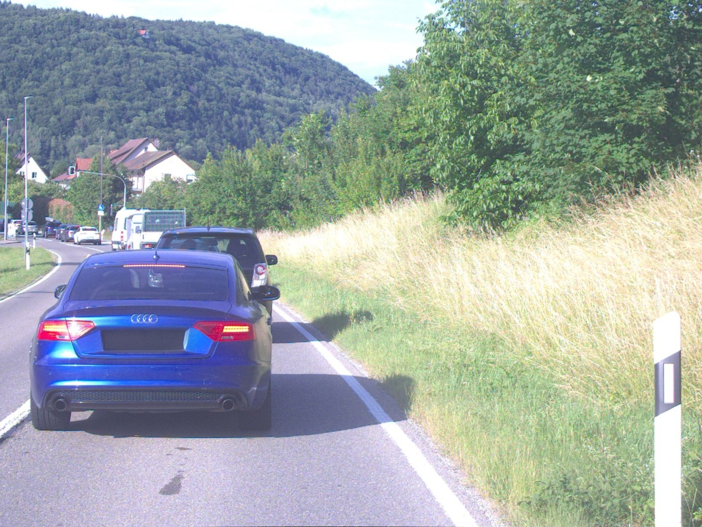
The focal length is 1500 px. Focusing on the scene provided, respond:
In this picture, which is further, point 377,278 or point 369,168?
point 369,168

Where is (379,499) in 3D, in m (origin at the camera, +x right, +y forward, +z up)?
(0.16, 8.72, -1.36)

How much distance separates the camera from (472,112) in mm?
34243

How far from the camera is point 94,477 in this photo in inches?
370

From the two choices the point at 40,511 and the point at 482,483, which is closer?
the point at 40,511

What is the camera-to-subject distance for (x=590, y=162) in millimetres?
28618

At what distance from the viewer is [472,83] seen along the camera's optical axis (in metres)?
33.7

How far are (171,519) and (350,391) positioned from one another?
6.78 metres

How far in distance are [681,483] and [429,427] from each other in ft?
15.6

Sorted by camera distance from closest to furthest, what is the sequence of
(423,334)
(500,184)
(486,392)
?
(486,392)
(423,334)
(500,184)

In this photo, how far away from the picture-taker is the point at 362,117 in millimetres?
64287

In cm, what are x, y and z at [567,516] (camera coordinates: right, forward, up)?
(109, 760, -127)

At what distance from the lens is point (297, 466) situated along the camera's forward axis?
994 centimetres

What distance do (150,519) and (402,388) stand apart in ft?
22.7

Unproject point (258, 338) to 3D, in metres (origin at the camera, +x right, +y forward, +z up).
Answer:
(-0.66, 10.67, -0.53)

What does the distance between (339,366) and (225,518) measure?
914 cm

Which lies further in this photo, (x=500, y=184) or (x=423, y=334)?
(x=500, y=184)

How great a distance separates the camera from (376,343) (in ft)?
61.6

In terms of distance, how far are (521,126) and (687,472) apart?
85.7 ft

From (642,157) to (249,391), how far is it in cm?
1825

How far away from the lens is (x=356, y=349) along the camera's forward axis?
19787mm

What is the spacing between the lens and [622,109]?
28726 mm

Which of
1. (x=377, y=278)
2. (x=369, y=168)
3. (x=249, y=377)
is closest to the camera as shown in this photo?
(x=249, y=377)
